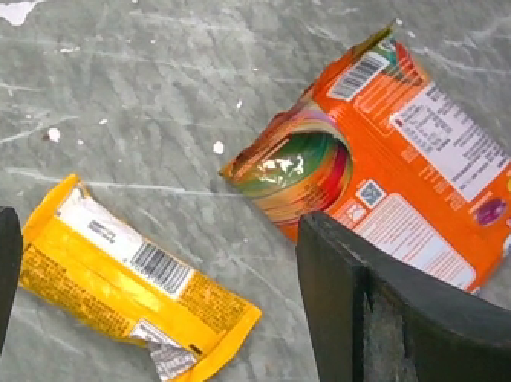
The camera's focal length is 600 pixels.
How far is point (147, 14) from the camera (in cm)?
36.8
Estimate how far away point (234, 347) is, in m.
0.314
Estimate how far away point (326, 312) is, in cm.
12.4
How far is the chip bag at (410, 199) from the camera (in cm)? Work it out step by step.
True size ≈ 13.7 cm
Opposite edges: (301, 96), (489, 274)
Size in the image = √((489 − 301)² + (274 − 96)²) = 259 px
Depth = focal length × true size / size in the image = 600 × 13.7 / 259 = 31.7 cm
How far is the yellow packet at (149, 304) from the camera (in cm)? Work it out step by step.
True size ≈ 12.6 cm
Opposite edges: (33, 212), (223, 363)
Size in the image = √((223 − 33)² + (363 − 212)²) = 243 px
Depth = focal length × true size / size in the image = 600 × 12.6 / 243 = 31.1 cm
